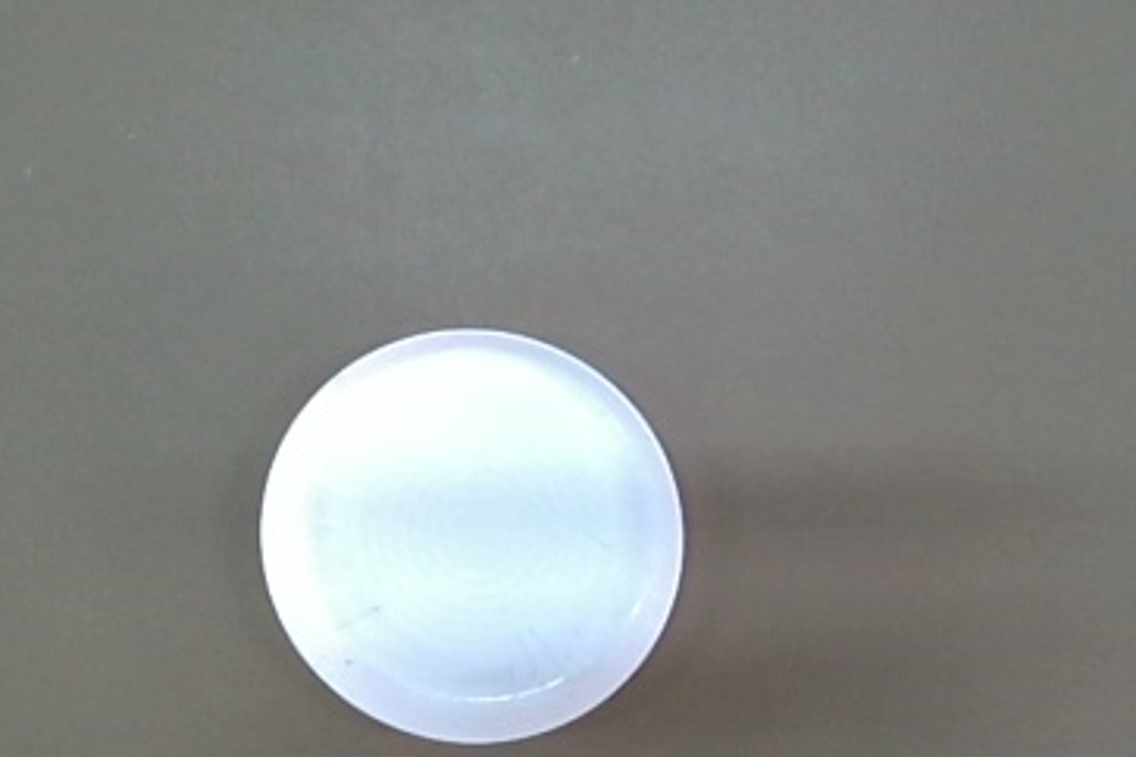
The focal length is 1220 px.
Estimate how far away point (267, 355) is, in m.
0.535
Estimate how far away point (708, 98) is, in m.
0.511
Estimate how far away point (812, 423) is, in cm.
53.7
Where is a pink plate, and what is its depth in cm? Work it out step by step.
Pixel: (474, 536)
Opposite edges: (261, 536), (683, 536)
Span in pixels = 683 − 261 = 422 px
Physical span ≈ 18.6 cm
Distance from the camera = focal length × physical span / span in pixels = 1220 × 18.6 / 422 = 53.8 cm
